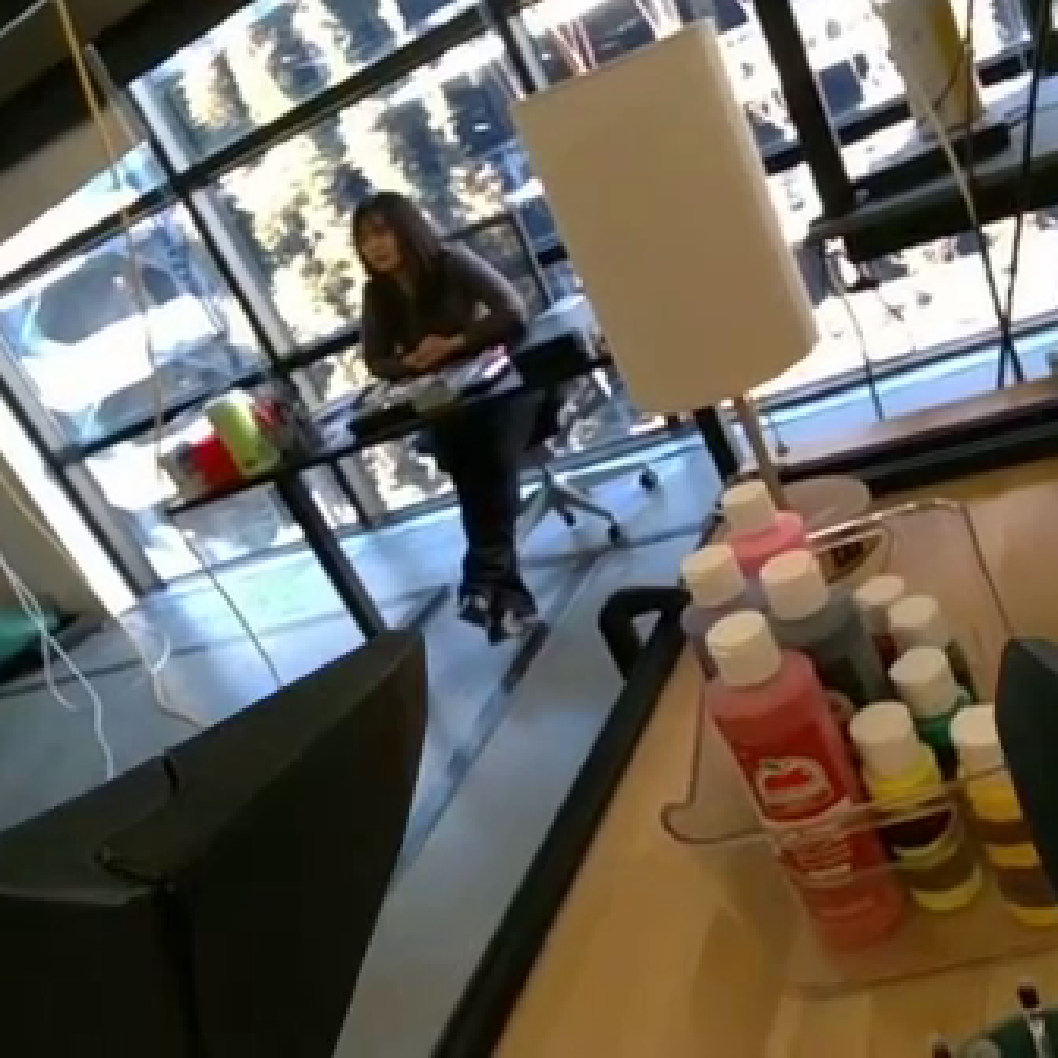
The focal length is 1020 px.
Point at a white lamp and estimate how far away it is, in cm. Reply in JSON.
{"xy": [637, 133], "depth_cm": 68.3}
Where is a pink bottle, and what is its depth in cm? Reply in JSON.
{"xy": [769, 706], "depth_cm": 43.4}
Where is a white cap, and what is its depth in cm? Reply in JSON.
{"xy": [924, 678], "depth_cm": 46.8}
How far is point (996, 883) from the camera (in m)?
0.461
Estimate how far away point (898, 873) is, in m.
0.461
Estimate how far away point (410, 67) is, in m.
3.540
